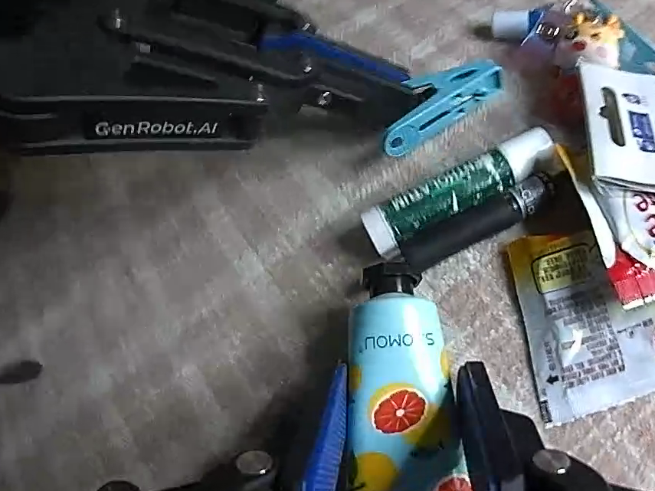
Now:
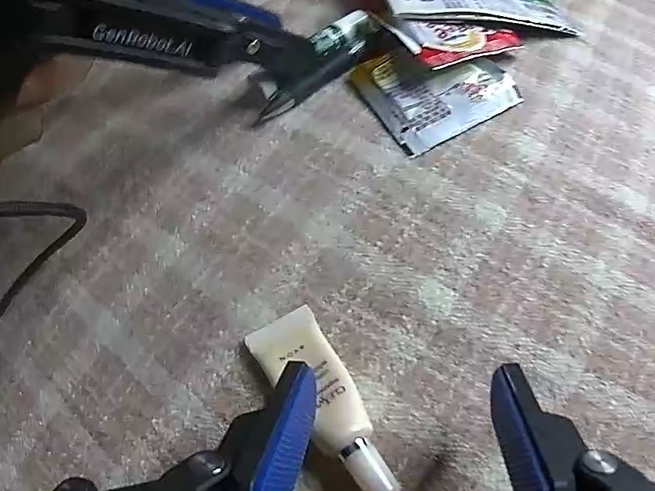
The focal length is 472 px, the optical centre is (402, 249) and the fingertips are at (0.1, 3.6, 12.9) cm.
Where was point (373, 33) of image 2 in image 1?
[556, 177]
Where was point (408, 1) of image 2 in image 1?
[621, 147]
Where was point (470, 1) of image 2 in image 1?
out of view
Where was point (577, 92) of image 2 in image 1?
out of view
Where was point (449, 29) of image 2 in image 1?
out of view
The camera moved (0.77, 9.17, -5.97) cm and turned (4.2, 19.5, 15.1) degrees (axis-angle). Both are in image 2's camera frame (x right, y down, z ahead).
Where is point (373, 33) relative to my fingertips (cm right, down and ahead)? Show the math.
Same point in image 1: (556, 177)
Lens distortion: too large to triangulate
Depth by eye ≈ 21.4 cm
Right of the camera ≈ -1.4 cm
Down from the camera ≈ -10.6 cm
From the fingertips = (right, down, depth) - fingertips = (-1.4, -10.6, 21.4) - (0.1, 3.6, 12.9) = (-1.5, -14.2, 8.5) cm
Between the fingers? no
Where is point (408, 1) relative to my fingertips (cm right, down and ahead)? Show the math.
Same point in image 1: (621, 147)
Lens distortion: too large to triangulate
Depth by eye ≈ 21.0 cm
Right of the camera ≈ 0.3 cm
Down from the camera ≈ -12.3 cm
From the fingertips = (right, down, depth) - fingertips = (0.3, -12.3, 21.0) - (0.1, 3.6, 12.9) = (0.2, -15.9, 8.1) cm
Between the fingers? no
